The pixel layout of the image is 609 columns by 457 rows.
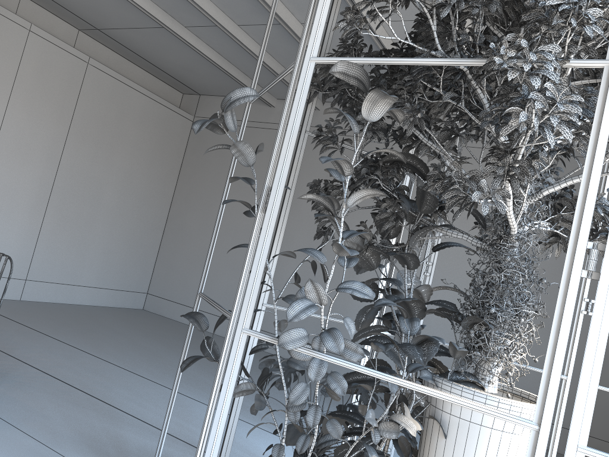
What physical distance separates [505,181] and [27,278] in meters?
7.73

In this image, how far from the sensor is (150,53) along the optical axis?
8.78 m

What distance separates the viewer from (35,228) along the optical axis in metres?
7.92

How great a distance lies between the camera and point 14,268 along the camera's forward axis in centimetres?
773

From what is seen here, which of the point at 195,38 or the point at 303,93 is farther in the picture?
the point at 195,38

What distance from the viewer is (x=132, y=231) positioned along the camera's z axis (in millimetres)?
9528

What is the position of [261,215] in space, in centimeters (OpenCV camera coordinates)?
(-17, -5, 214)

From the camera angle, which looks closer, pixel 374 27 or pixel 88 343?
pixel 374 27

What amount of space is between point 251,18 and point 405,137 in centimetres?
435

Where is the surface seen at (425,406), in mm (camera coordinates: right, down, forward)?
(565, 832, 2463)

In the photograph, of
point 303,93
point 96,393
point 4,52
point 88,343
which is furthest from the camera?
point 4,52

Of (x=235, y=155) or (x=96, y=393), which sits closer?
(x=235, y=155)

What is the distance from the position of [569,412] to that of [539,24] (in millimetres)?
6253

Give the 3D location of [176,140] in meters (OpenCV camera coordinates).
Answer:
(-2.45, -1.68, 10.09)

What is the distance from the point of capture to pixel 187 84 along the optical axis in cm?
999

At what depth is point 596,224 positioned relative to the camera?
9.25 ft

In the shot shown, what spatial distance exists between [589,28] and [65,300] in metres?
8.63

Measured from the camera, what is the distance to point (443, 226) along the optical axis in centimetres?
260

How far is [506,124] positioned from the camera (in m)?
2.20

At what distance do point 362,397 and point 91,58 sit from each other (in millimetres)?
7410

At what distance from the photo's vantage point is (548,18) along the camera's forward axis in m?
1.66

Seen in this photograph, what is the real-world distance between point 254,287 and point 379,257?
1009mm

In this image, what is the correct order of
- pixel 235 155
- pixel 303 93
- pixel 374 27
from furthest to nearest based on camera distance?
pixel 374 27 > pixel 235 155 > pixel 303 93
